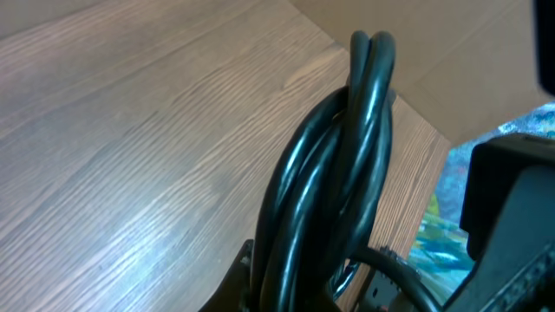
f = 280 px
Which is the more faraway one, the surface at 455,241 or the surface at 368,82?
surface at 455,241
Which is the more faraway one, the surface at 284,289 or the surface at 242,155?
surface at 242,155
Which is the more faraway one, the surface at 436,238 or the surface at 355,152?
surface at 436,238
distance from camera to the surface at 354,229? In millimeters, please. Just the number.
73
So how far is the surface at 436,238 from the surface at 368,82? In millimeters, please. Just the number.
1174
